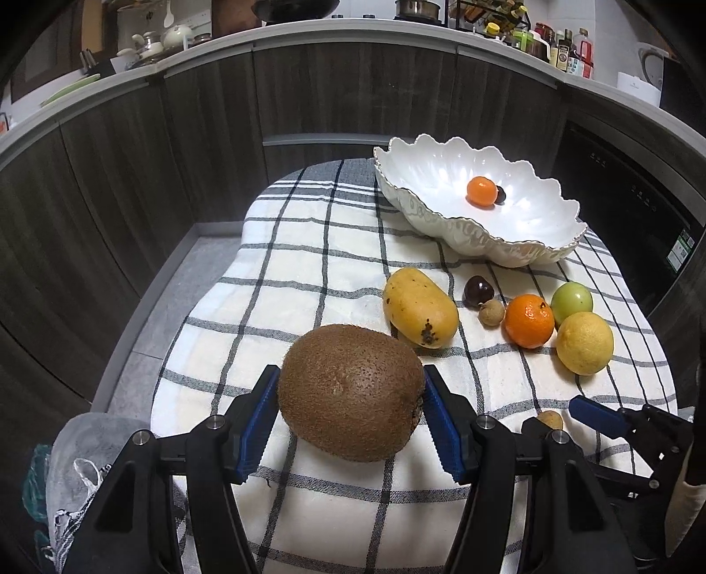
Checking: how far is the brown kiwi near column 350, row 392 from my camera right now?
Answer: Around 9.1 cm.
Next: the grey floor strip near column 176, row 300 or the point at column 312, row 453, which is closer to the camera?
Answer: The point at column 312, row 453 is closer to the camera.
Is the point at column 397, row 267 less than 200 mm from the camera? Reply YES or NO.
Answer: NO
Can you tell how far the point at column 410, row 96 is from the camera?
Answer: Looks like 61.1 cm.
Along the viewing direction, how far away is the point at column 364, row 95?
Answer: The camera is 62.4 cm from the point at column 364, row 95.
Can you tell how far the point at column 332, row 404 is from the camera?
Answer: The camera is 9.0 cm from the point at column 332, row 404.
